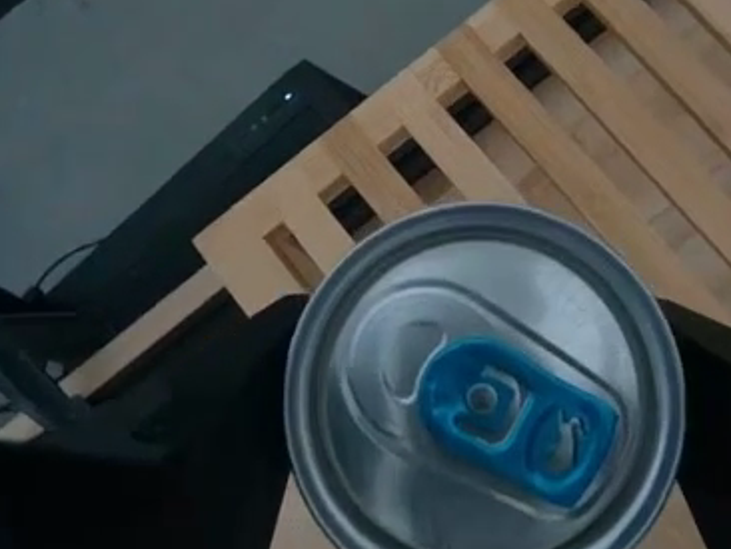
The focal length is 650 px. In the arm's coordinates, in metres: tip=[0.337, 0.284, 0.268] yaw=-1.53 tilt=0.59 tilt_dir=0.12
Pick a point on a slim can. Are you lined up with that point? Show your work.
Slim can: pixel (488, 388)
Spot straight below the gripper: (491, 335)
Error right in the picture: about -0.001 m
Error up in the picture: about -0.009 m
Picture right, in the arm's axes = (cos(yaw), sin(yaw)) = (cos(-1.53), sin(-1.53)) = (0.041, -0.999)
Picture up, in the arm's axes = (-sin(yaw), cos(yaw)) = (0.999, 0.041)
Move = error right * picture right + error up * picture up = -0.001 * (0.041, -0.999) + (-0.009) * (0.999, 0.041) = (-0.009, 0.001) m
Goal = tip + move = (0.337, 0.284) + (-0.009, 0.001) = (0.328, 0.285) m
Distance to move = sqrt((-0.009)^2 + 0.001^2) = 0.009 m
Lined up (within 0.02 m)? 0.009 < 0.02, so yes
